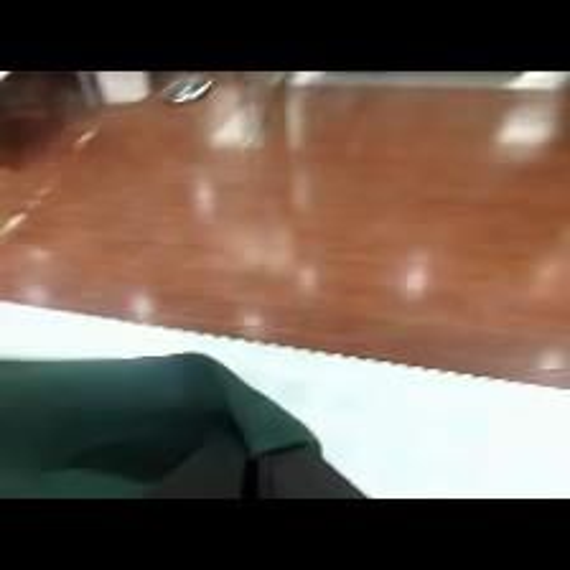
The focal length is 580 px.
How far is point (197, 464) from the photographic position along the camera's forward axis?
0.15 m

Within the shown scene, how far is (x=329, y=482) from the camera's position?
0.14 meters
